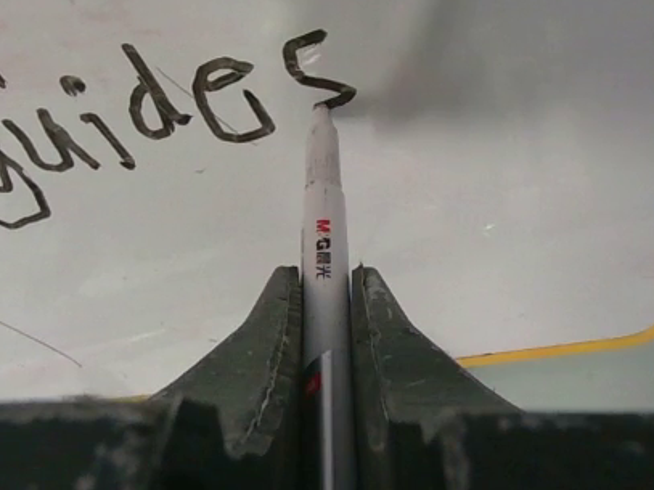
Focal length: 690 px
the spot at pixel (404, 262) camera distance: 21.8 centimeters
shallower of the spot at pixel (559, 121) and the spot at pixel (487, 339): the spot at pixel (559, 121)
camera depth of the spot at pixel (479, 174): 18.8 centimeters
